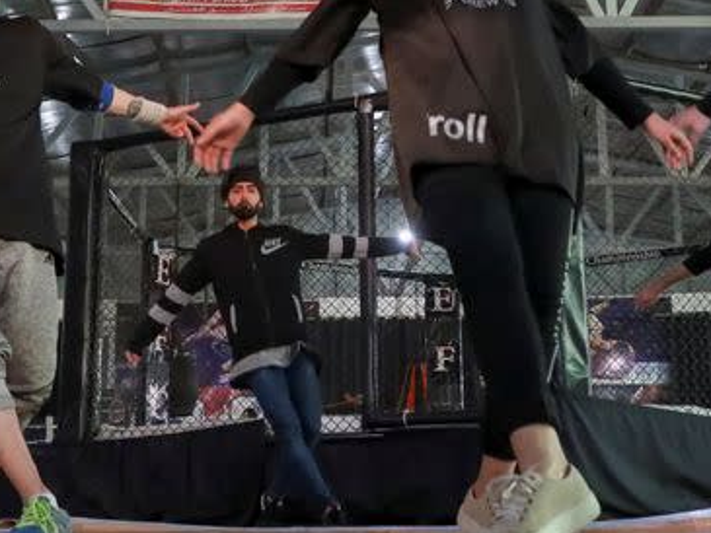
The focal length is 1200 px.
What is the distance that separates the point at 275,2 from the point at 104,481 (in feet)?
12.0

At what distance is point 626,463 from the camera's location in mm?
4884

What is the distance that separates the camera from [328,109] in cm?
513

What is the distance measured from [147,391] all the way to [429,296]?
56.4 inches

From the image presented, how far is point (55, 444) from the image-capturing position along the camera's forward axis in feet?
18.9

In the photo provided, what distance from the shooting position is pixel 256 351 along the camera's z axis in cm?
492

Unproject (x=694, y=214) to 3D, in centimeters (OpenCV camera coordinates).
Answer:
(549, -81, 1906)

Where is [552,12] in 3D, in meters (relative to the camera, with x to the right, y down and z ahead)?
(0.36, -0.47, 2.19)

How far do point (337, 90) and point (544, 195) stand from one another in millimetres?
15172

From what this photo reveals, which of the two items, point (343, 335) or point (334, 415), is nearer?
point (334, 415)

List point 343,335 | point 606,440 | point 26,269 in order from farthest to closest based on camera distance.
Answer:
point 343,335 > point 606,440 > point 26,269

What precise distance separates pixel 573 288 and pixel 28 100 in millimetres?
2449

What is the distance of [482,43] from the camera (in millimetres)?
1999

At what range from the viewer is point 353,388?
6.79m

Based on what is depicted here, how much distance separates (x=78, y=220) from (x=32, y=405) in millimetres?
2540

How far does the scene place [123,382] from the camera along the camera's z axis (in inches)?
281

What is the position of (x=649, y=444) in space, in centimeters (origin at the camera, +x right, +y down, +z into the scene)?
(122, 74, 496)

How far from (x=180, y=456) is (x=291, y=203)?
13439mm

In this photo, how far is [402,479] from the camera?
16.6 ft

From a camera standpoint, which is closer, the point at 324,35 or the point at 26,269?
the point at 324,35

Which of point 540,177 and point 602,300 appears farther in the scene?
point 602,300

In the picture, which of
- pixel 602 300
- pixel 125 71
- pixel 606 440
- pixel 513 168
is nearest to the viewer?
pixel 513 168

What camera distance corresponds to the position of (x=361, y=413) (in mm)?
5290
